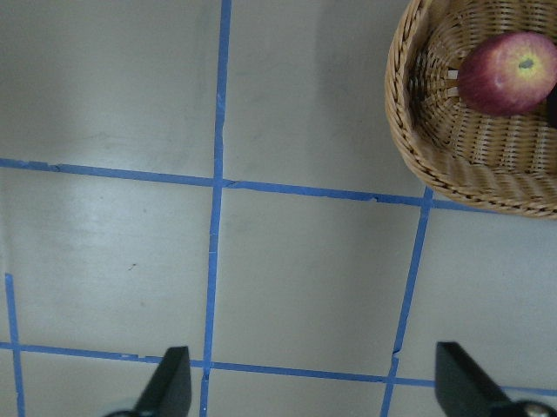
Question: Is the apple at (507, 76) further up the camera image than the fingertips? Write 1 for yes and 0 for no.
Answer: 1

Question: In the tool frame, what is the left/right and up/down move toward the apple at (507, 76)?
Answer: right 7.2 in, up 5.9 in

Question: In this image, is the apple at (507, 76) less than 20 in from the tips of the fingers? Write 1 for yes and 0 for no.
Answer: 1

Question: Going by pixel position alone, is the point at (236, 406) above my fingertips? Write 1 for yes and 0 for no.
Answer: 0

